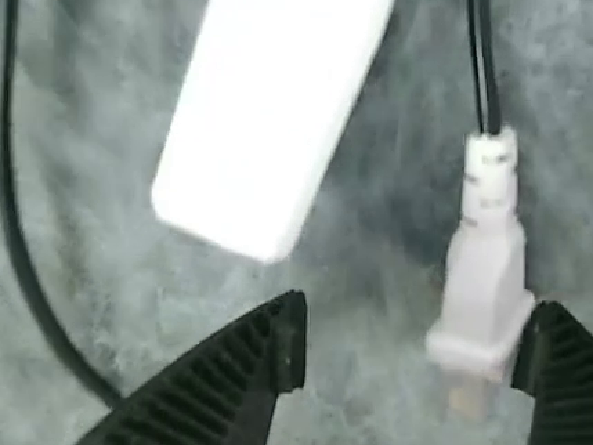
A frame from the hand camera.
**Question:** Depth of the loose white plug at <485, 296> from the viewer? Report lengths in centimeters. A rough figure will do.
**Answer:** 12

**Question:** When you look at this photo, can you tell me which of the two, the white outlet socket at <285, 58> or pixel <3, 60>, is positioned farther away from the camera that took it?
**Answer:** pixel <3, 60>

**Question:** Give the depth of pixel <412, 389> relative to the camera. Report lengths in centimeters. A rough figure will do.
**Answer:** 14

**Question:** Judging from the image, how far is the white outlet socket at <285, 58> from the loose white plug at <485, 296>? Report lengths in centimeters. A rough figure will do.
**Answer:** 6

**Question:** Distance of pixel <525, 328> from the lens? Report lengths in centimeters. A rough figure will do.
**Answer:** 13

**Question:** Depth reading at pixel <123, 51>? Report lengths in centimeters. A rough figure will do.
**Answer:** 11

**Question:** How far away does pixel <36, 108> sit from the point where this was shot? Report lengths in centimeters. A rough figure will do.
**Answer:** 12

